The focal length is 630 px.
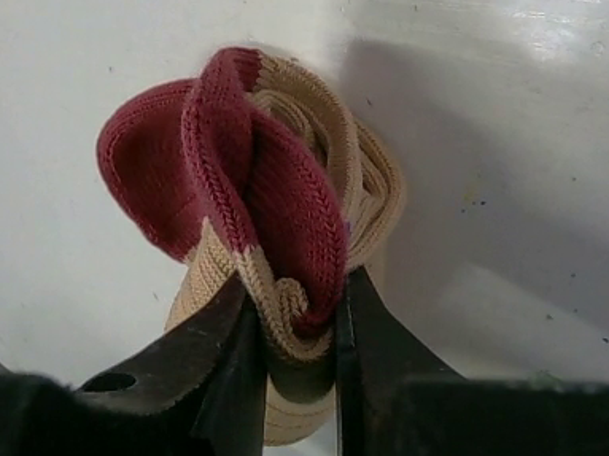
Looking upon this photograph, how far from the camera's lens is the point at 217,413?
71 millimetres

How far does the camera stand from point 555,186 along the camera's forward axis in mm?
132

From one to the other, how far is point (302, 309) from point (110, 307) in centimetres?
21.0

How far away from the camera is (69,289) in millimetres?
334

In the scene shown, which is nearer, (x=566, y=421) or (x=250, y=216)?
(x=566, y=421)

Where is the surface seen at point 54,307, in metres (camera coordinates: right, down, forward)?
(-0.140, 0.044, 0.358)

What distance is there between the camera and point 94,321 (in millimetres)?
329

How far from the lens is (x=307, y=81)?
14.2cm

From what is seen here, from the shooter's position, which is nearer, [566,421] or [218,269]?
[566,421]

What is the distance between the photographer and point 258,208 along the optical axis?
0.13 metres

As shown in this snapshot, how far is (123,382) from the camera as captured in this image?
3.02 inches

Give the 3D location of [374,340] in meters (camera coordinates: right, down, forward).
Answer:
(0.010, 0.016, 0.093)

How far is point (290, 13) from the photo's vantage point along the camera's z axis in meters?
0.16

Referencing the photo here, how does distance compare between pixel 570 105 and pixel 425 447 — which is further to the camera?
pixel 570 105

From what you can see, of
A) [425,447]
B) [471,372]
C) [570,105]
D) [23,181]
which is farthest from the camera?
[23,181]

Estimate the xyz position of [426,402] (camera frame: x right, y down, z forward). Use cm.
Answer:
(0.7, 0.9, 3.3)

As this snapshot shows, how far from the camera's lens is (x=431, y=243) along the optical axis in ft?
0.53

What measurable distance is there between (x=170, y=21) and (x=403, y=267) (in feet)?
0.34

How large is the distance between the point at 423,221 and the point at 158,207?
0.265 feet

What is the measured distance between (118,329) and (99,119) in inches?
4.61

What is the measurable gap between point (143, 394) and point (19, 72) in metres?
0.24

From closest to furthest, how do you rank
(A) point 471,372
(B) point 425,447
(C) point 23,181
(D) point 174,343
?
(B) point 425,447, (D) point 174,343, (A) point 471,372, (C) point 23,181

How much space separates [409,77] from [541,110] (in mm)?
32
